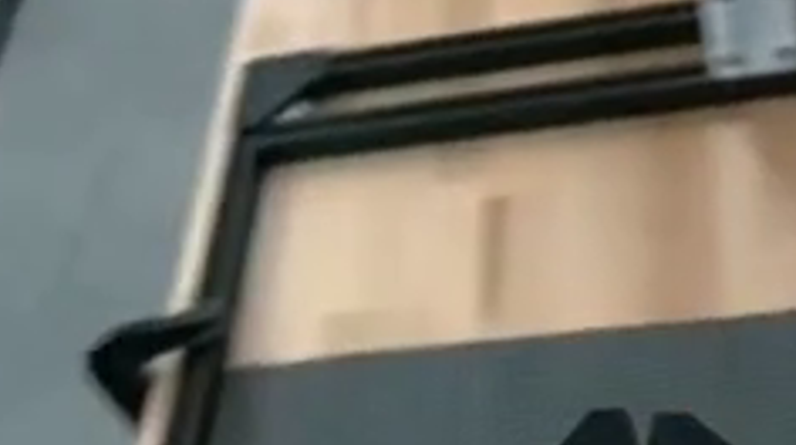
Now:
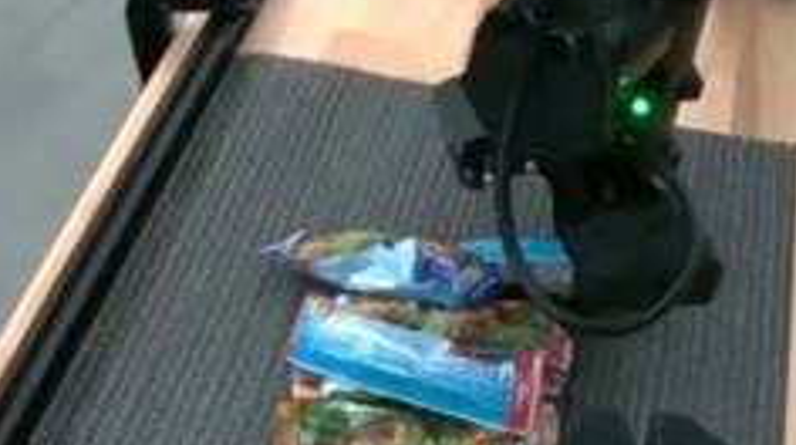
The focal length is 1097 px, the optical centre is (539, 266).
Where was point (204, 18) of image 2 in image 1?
[177, 356]
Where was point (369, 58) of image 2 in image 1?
[376, 335]
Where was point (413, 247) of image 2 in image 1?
out of view
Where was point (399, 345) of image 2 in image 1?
out of view
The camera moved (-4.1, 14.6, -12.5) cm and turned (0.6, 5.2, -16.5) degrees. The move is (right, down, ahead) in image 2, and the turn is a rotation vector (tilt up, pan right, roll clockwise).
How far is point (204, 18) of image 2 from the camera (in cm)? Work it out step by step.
Match in image 1: (177, 356)
Lens distortion: small
Without the rotation = (177, 356) rotated by (-0.6, -5.2, 16.5) degrees = (51, 246)
Disparity in y = 246 − 18 = 228 px
Pixels from centre = 246 − 266 = -20 px
Depth = (focal length × move down − pixels from centre × move ahead) ÷ disparity = (1097 × 14.6 − (-20) × (-12.5)) ÷ 228 = (16016.2 − 250) ÷ 228 = 15766.2 ÷ 228 = 69.2 cm
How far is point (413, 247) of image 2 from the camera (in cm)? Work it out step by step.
Match in image 1: out of view, so can't triangulate
Depth by eye ≈ 55.7 cm
